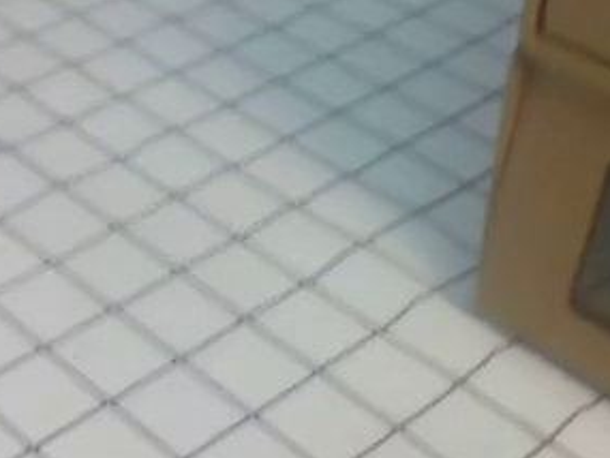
[request] What's the range from the camera to the spot at (140, 84) in centimetres?
[reply] 76.5
[request] The spot at (20, 345) — depth in centimetres?
[reply] 58.3
[request] Say the depth of the spot at (281, 307). [centimetres]
[reply] 60.6
[request] Is the spot at (88, 146) more remote from the camera than the spot at (277, 405)? True or false?
[reply] True.
[request] Let me know the depth of the spot at (234, 431). [centimetres]
[reply] 54.3
[request] What's the camera's distance to the spot at (1, 411) in centimetres?
[reply] 55.1
[request] Estimate the true distance between the spot at (234, 431) and the spot at (140, 84). [centimetres]
[reply] 28.8
